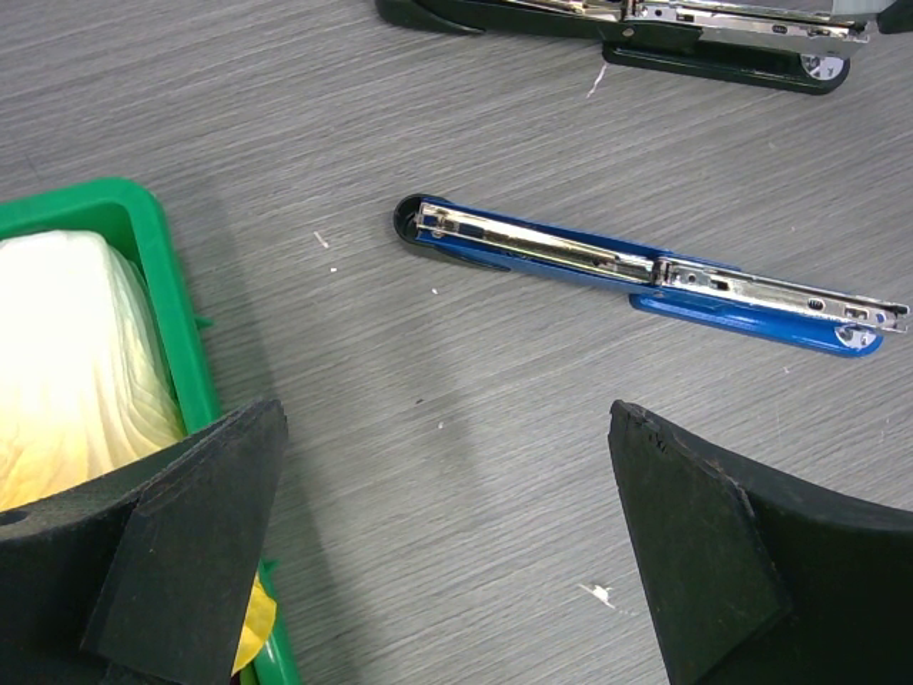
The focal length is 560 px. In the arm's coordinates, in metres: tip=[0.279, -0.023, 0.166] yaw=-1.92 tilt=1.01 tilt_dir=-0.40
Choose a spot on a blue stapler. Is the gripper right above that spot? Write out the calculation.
Blue stapler: pixel (689, 288)
Spot straight below the gripper: (425, 416)
Gap right in the image ≈ 0.138 m
Gap up in the image ≈ 0.065 m
Image right, in the arm's axes = (cos(yaw), sin(yaw)) = (cos(-1.92), sin(-1.92)) = (-0.342, -0.940)
Image up, in the arm's axes = (-sin(yaw), cos(yaw)) = (0.940, -0.342)
Move = gap right * image right + gap up * image up = 0.138 * (-0.342, -0.940) + 0.065 * (0.940, -0.342) = (0.014, -0.152) m
New position = tip + move = (0.279, -0.023) + (0.014, -0.152) = (0.293, -0.175) m
Length of the move = sqrt(0.014^2 + (-0.152)^2) = 0.153 m
Lined up (within 0.02 m)? 0.153 >= 0.02, so no
